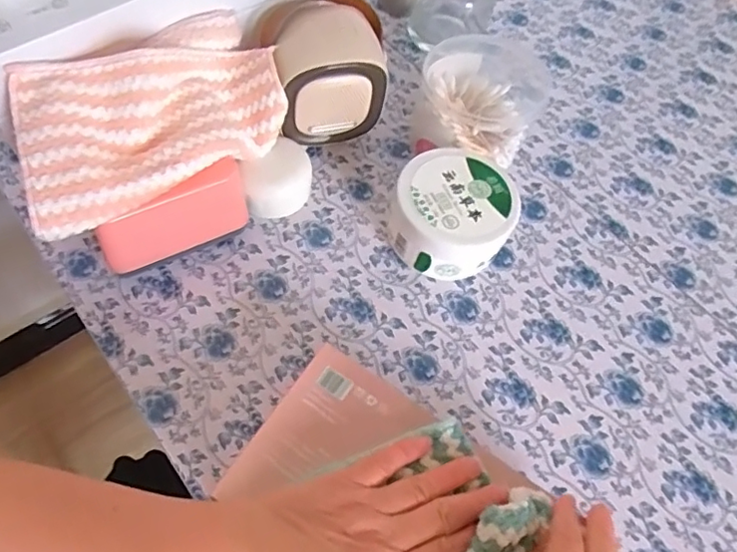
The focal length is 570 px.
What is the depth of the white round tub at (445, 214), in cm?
45.4
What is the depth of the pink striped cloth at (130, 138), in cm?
41.0
